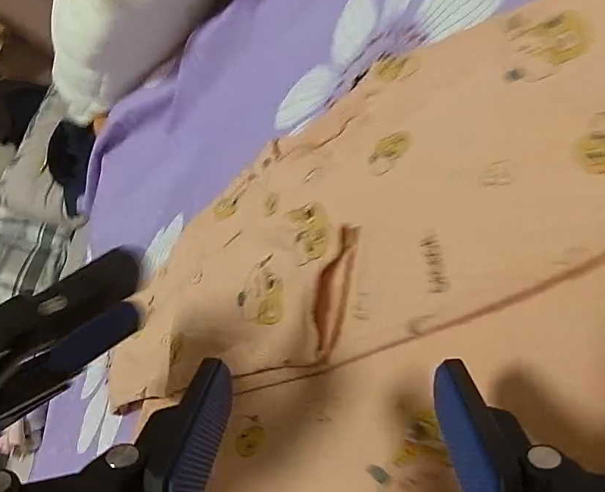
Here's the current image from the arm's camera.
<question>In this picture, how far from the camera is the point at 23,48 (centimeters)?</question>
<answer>141.5 centimeters</answer>
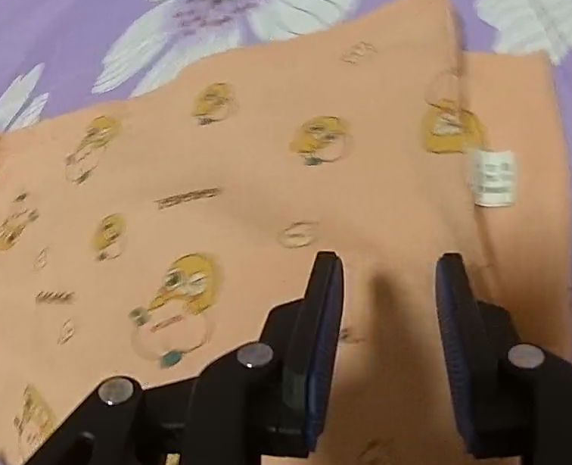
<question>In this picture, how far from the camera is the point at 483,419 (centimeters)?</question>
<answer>7.0 centimeters</answer>
